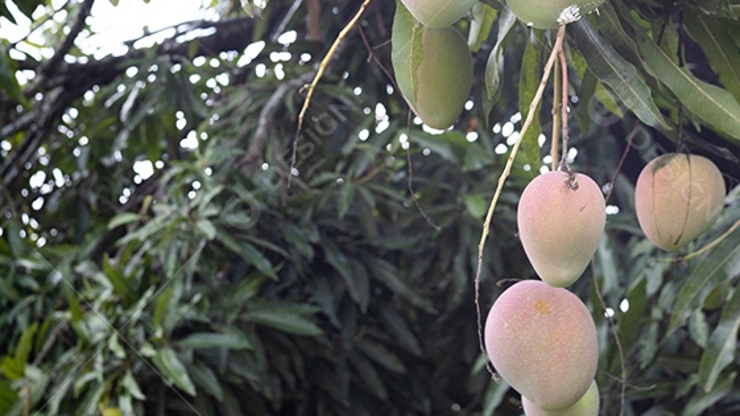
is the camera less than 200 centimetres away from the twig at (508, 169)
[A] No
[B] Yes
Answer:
[B]
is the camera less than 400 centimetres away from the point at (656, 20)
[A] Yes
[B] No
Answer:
[A]
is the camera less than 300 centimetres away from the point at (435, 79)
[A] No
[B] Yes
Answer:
[B]
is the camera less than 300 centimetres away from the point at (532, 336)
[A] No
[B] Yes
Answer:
[B]
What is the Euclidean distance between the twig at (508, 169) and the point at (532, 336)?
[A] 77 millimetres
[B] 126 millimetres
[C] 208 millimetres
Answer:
[C]
